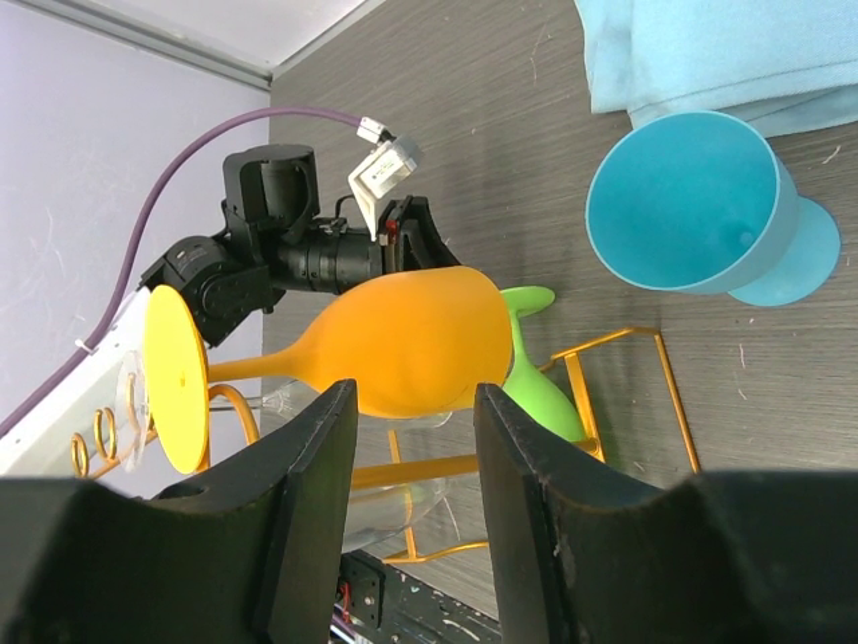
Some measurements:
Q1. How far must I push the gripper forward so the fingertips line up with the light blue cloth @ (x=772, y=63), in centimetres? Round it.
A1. The light blue cloth @ (x=772, y=63): 24 cm.

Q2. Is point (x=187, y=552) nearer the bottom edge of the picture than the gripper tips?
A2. Yes.

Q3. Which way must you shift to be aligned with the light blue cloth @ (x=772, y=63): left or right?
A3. Confirmed: right.

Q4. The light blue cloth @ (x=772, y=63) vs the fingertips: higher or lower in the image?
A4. The light blue cloth @ (x=772, y=63) is higher in the image.

